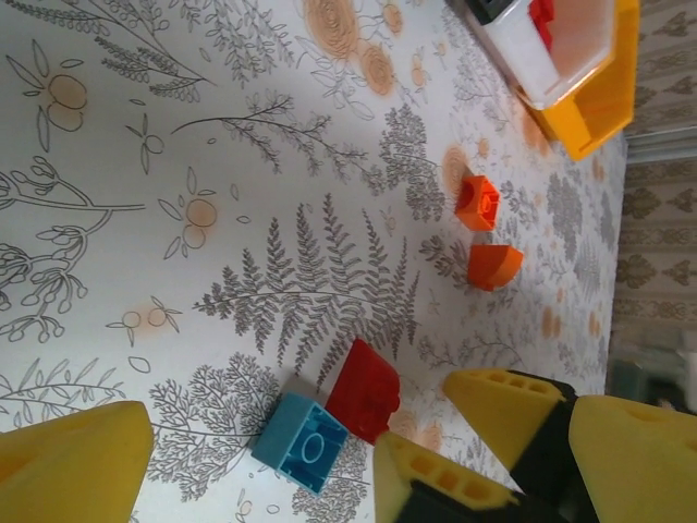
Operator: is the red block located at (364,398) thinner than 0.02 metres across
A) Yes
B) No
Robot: B) No
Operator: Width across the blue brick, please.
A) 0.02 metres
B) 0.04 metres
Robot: B) 0.04 metres
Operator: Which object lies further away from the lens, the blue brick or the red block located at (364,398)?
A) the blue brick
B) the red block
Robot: B) the red block
